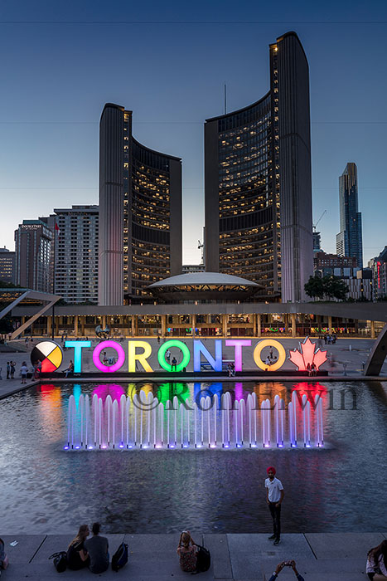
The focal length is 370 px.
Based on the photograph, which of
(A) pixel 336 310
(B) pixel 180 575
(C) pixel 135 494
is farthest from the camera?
(A) pixel 336 310

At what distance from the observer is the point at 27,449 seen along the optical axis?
15062 millimetres

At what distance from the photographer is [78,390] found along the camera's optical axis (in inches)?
1084

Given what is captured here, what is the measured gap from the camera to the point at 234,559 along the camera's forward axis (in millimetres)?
7719

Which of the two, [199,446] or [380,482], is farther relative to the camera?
[199,446]

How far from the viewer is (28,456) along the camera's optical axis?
14.2 metres

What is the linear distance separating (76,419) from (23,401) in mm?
6756

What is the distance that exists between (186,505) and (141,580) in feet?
11.7

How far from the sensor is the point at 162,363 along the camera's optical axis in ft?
99.6

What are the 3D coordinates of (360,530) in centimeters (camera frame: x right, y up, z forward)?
(417, -597, 918)

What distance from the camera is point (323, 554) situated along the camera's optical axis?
784 cm

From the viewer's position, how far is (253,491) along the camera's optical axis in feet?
37.2

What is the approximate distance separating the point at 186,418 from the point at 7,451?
332 inches

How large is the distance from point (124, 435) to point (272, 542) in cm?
965

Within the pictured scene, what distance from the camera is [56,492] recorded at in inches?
444

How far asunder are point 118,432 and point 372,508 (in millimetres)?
10885

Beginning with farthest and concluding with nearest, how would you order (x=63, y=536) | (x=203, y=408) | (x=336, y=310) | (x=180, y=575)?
(x=336, y=310), (x=203, y=408), (x=63, y=536), (x=180, y=575)

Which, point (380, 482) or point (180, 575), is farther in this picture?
point (380, 482)

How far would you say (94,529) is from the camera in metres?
7.44

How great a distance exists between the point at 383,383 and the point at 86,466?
971 inches

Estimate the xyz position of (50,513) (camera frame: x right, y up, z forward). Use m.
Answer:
(-3.90, -6.06, 10.03)

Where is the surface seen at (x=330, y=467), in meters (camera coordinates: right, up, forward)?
(4.87, -6.31, 13.14)

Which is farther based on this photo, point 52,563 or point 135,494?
point 135,494
